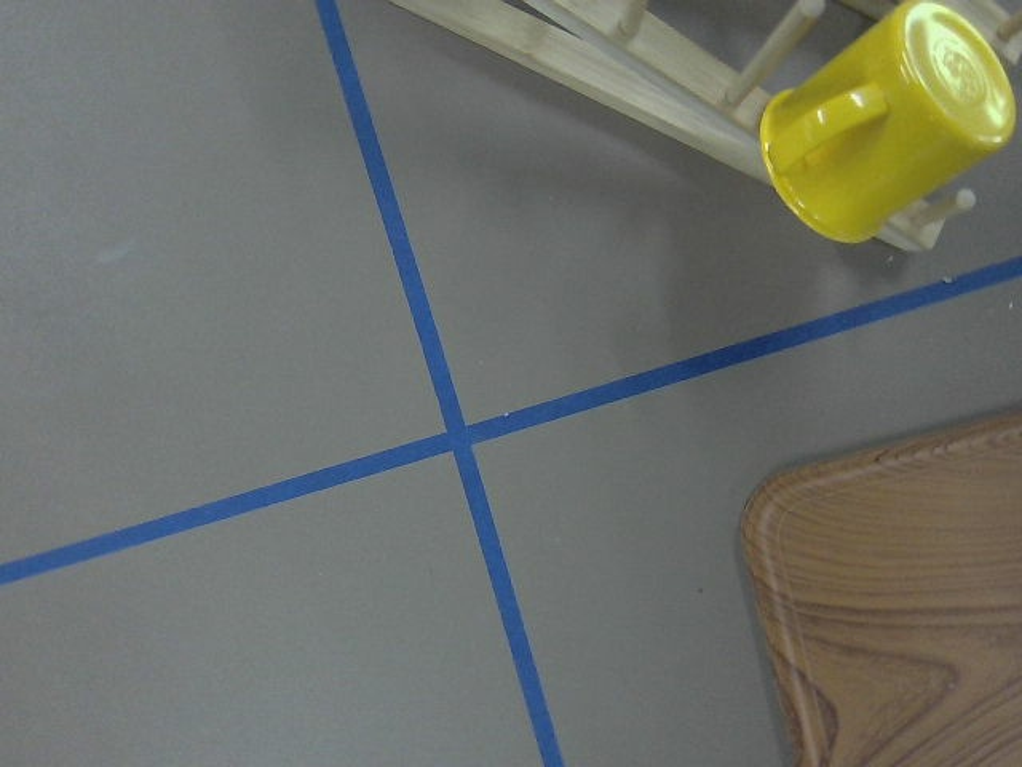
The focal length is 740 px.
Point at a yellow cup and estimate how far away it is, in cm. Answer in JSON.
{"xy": [914, 103], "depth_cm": 26.6}
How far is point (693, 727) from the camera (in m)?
0.381
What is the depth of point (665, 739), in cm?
38.1
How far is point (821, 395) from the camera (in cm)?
38.1
